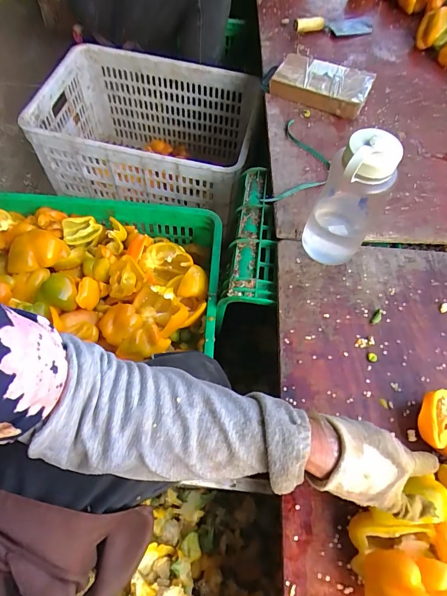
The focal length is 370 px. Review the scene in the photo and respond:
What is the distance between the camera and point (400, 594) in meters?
0.344

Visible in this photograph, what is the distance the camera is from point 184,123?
3.308 ft

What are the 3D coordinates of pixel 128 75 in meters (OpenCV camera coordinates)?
(-0.235, -0.556, 0.916)

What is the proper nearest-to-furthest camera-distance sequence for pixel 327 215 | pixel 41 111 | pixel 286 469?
pixel 286 469 < pixel 327 215 < pixel 41 111

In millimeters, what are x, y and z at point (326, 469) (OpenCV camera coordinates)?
(92, 154, 330)

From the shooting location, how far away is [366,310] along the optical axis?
561 mm

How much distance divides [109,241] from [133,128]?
1.745 feet

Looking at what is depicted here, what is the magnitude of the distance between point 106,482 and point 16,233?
1.558 ft

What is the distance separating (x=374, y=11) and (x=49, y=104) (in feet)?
3.021

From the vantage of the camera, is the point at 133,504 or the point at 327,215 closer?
the point at 133,504

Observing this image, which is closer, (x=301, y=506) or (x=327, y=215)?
(x=301, y=506)

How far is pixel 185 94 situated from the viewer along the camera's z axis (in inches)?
36.54

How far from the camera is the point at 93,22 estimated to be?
3.246ft

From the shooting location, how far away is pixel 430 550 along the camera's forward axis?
38.0 cm

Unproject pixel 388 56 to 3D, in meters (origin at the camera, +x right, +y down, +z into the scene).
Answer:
(0.384, -0.564, 0.855)

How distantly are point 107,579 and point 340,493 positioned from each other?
309 mm

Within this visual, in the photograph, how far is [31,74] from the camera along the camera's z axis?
1.297 metres

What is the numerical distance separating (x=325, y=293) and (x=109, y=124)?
859 millimetres

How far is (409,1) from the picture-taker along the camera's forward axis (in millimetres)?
986

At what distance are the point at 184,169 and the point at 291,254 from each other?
12.67 inches

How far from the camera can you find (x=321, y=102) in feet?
2.369

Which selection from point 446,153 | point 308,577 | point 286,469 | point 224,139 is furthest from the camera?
point 224,139

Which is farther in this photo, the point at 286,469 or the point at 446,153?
the point at 446,153
